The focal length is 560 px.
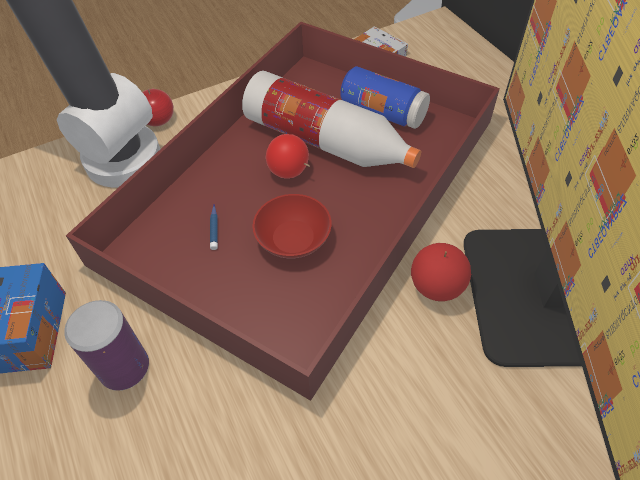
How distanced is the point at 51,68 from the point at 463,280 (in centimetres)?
64.1

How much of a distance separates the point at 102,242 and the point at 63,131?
0.19 metres

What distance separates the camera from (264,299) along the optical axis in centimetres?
79.7

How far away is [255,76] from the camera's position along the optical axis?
95.9 centimetres

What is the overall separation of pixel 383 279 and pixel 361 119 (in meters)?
0.27

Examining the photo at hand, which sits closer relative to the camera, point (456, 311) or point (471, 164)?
point (456, 311)

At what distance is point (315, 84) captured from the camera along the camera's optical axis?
3.546 feet

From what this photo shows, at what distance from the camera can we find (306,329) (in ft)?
2.52

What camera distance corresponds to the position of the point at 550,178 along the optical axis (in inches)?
28.11

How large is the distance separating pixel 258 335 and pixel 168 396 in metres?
0.14

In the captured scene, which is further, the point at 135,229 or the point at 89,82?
the point at 135,229

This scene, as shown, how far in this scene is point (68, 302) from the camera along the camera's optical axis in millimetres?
806

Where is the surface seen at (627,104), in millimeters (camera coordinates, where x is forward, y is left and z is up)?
(527, -287, 127)

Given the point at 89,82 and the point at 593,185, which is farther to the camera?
the point at 89,82

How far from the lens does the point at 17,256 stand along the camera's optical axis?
2.812 feet

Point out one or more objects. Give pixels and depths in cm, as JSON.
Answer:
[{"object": "can", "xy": [107, 344], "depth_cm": 63.4}, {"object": "bowl", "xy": [292, 225], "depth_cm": 87.1}]

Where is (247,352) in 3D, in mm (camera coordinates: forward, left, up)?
(710, 91, -142)

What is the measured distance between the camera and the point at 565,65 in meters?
0.66
